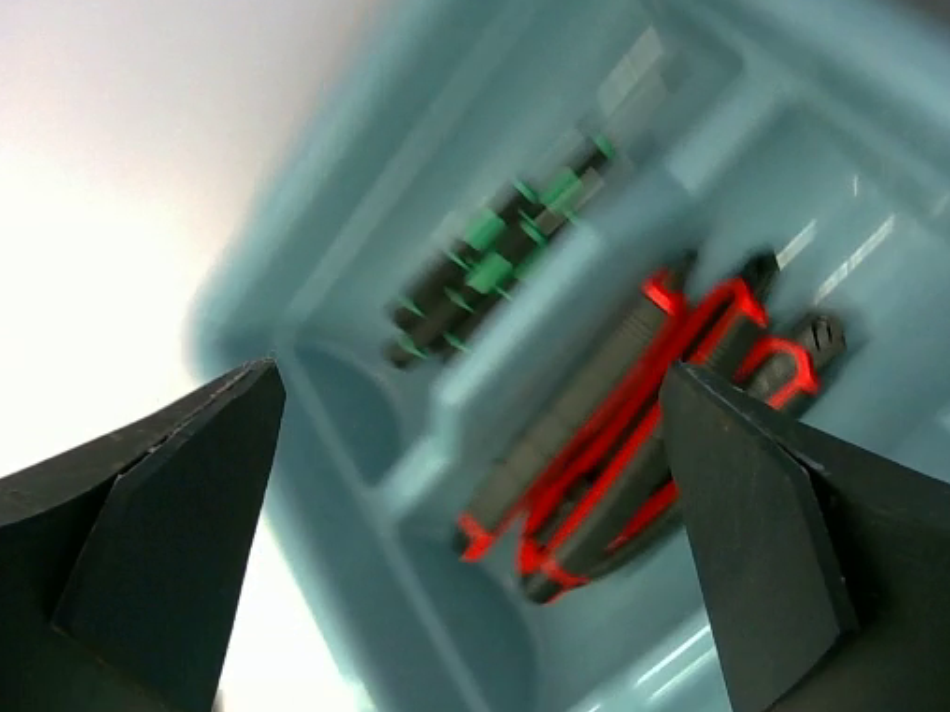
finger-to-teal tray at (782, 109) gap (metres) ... 0.167
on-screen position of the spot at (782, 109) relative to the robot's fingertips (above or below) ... above
